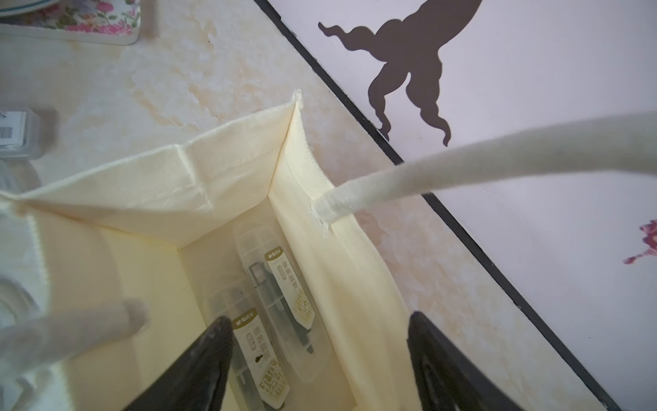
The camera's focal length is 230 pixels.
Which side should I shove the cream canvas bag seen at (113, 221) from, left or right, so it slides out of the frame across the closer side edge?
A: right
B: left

A

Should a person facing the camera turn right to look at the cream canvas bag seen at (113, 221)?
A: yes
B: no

A

